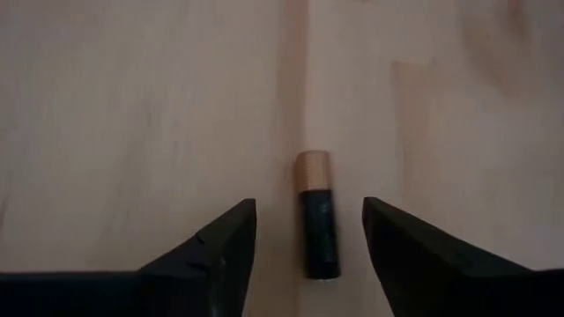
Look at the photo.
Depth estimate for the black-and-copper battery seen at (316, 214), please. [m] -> 0.106
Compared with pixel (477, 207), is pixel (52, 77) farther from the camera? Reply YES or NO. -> NO
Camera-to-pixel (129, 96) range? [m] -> 0.118
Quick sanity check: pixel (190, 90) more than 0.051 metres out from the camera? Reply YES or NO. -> YES
